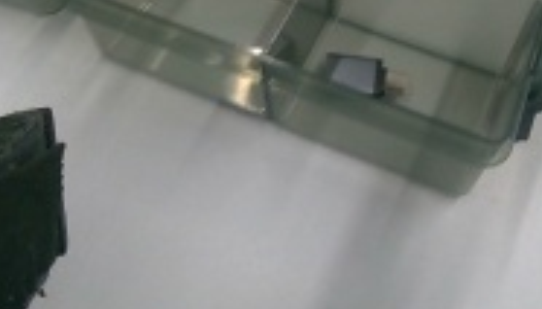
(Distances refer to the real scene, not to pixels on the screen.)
(1) Distance, the spot at (319, 51) to the spot at (432, 153)? Reply in plain English.
Solution: The distance from the spot at (319, 51) to the spot at (432, 153) is 58 millimeters.
(2) State how much farther from the camera the spot at (319, 51) is than the spot at (508, 4). Reply in plain English.
Solution: The difference in camera distance, the spot at (319, 51) minus the spot at (508, 4), is 38 millimeters.
(3) distance camera the spot at (275, 167)
Reply in plain English.
Solution: From the viewpoint of this photo, the spot at (275, 167) is 197 millimeters away.
(4) Measure the straight-line distance from the spot at (275, 167) to the spot at (234, 7). Reply in plain English.
Solution: The segment joining the spot at (275, 167) and the spot at (234, 7) has a length of 62 millimeters.
(5) depth check: the spot at (234, 7) vs the spot at (432, 153), which is farther
Reply in plain English.
Solution: For the spot at (234, 7) versus the spot at (432, 153), the deeper object is the spot at (234, 7).
(6) What's the depth of the spot at (470, 7) in this frame? Reply in plain English.
Solution: Relative to the camera, the spot at (470, 7) sits at a depth of 180 millimeters.
(7) How far apart are the spot at (470, 7) and the spot at (508, 4) in real space, point to point? Reply in plain English.
Solution: In the real scene, the spot at (470, 7) and the spot at (508, 4) are separated by 12 millimeters, point to point.
